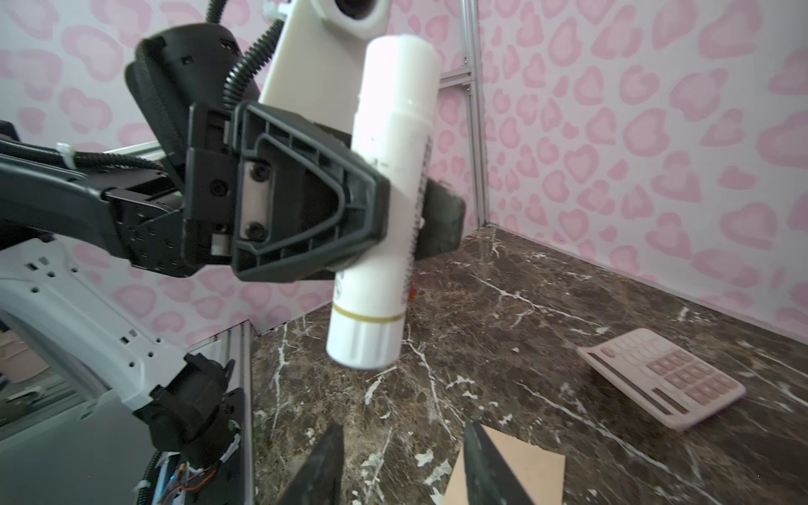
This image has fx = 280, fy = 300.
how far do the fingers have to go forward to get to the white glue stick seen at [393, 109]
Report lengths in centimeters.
2.4

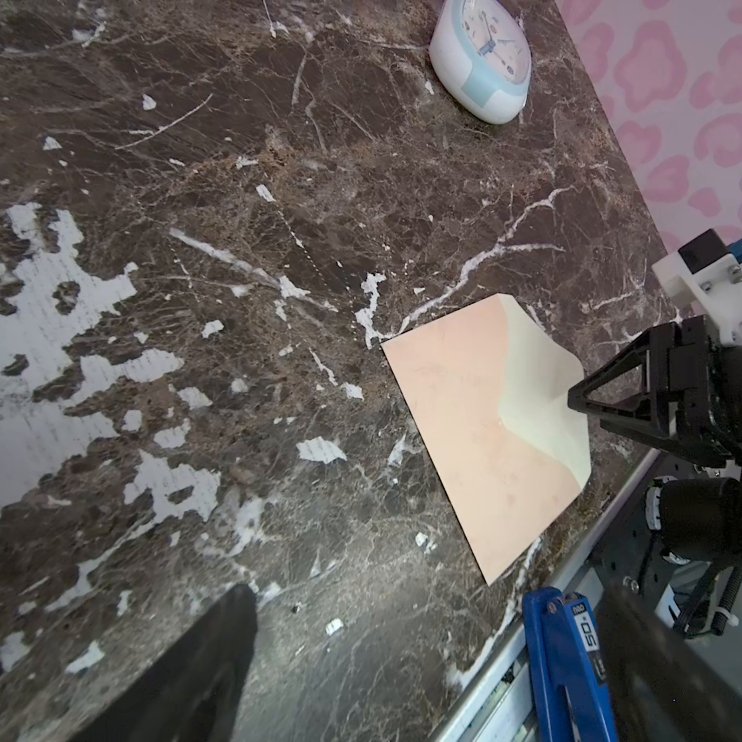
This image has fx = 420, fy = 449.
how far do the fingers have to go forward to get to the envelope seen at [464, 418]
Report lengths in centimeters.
18.0

